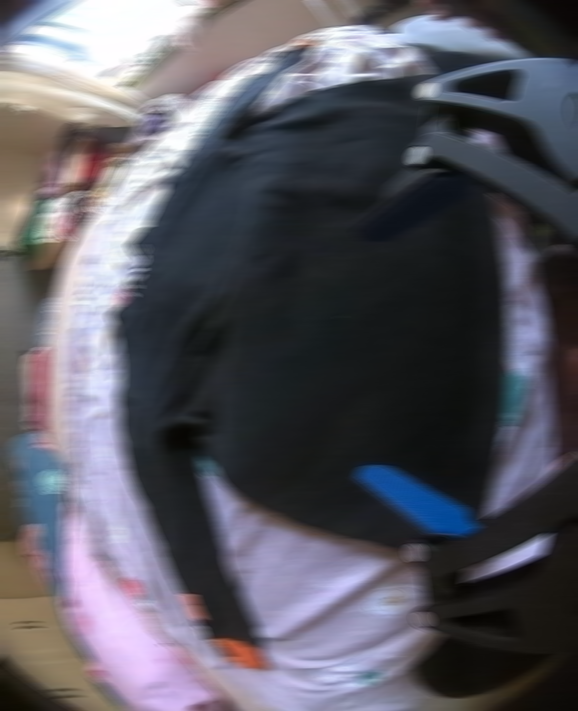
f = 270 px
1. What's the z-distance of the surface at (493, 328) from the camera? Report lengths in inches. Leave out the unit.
5.1
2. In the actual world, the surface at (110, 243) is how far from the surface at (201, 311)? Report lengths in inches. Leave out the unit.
19.7
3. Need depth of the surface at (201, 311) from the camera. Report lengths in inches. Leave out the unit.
9.9
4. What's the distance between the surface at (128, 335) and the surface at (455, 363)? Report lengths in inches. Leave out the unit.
14.7
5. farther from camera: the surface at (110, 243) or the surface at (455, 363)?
surface at (110, 243)
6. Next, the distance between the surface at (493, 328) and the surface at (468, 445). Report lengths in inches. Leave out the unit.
2.8
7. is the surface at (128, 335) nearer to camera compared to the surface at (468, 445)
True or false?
False
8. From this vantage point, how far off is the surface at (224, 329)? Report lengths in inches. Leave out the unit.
9.0
